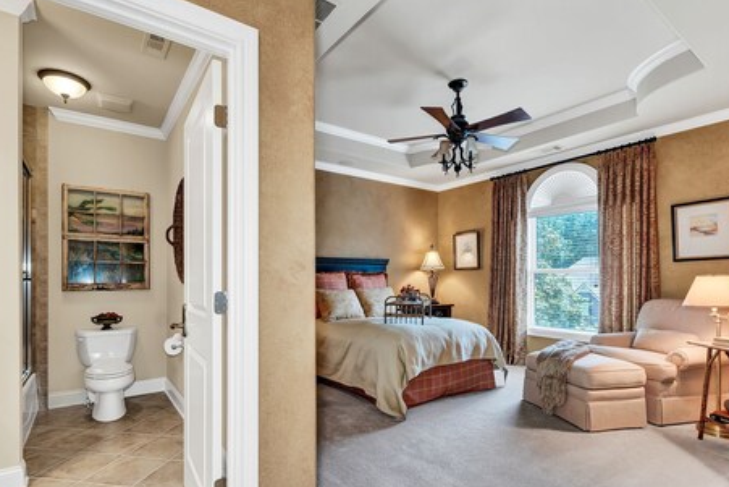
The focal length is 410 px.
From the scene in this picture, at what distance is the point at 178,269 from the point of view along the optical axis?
3.62 meters

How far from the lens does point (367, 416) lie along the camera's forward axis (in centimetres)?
342

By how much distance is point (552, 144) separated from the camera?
498 centimetres

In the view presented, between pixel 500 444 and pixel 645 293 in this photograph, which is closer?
pixel 500 444

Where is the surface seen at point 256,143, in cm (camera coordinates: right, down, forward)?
(-40, -36, 158)

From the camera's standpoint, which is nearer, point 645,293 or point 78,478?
point 78,478

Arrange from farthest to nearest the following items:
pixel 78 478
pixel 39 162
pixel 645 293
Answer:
1. pixel 645 293
2. pixel 39 162
3. pixel 78 478

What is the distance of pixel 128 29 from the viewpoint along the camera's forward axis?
8.68 feet

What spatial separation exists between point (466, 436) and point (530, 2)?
303 cm

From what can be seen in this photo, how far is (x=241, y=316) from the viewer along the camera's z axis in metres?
1.50

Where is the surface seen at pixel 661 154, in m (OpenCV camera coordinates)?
(3.16, -0.92, 4.51)

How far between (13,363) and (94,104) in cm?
236

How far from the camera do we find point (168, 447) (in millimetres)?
2762

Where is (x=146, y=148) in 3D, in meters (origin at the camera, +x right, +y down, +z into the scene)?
(-2.19, -0.93, 4.28)

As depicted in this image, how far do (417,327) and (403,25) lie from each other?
251cm

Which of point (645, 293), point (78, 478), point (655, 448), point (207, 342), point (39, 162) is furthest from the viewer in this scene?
point (645, 293)

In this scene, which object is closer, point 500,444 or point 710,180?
point 500,444

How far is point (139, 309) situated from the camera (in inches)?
162

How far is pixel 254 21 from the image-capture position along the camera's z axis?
5.43ft

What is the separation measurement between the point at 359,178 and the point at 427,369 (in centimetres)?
331

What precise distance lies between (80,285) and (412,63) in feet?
11.7

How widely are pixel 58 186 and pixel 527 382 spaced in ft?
15.2

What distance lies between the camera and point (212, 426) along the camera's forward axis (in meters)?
1.60
